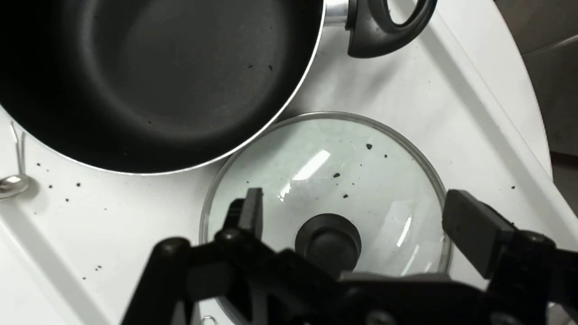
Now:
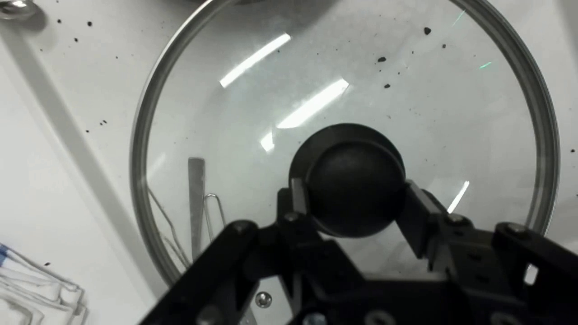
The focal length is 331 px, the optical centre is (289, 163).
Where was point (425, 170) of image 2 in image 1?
[394, 261]
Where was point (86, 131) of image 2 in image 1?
[83, 278]
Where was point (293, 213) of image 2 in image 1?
on the gripper
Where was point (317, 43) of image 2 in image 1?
[280, 170]
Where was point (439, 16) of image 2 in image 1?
[375, 134]
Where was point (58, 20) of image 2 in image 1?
[50, 186]
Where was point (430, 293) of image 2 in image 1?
on the gripper
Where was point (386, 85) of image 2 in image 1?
[345, 196]
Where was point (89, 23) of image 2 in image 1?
[78, 184]
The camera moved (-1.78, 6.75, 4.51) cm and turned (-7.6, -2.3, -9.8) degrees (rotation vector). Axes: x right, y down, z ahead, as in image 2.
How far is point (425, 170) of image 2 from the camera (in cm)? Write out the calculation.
Match in image 1: (394, 261)
Lens distortion: small
Corrected for the turn = (394, 261) rotated by (7.6, 2.3, 9.8) degrees = (391, 233)
Parallax in y = 233 - 170 = 63 px
Pixels from centre = 233 - 163 = 70 px
Depth = (focal length * move down - pixels from centre * move ahead) / parallax = (331 * 6.75 - 70 * 4.51) / 63 = (2234.25 - 315.7) / 63 = 1918.55 / 63 = 30.5 cm
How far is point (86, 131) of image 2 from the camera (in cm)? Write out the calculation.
Match in image 1: (83, 278)
Lens distortion: small
Corrected for the turn = (83, 278) rotated by (7.6, 2.3, 9.8) degrees = (95, 196)
Parallax in y = 196 - 131 = 65 px
Pixels from centre = 196 - 163 = 33 px
Depth = (focal length * move down - pixels from centre * move ahead) / parallax = (331 * 6.75 - 33 * 4.51) / 65 = (2234.25 - 148.83) / 65 = 2085.42 / 65 = 32.1 cm
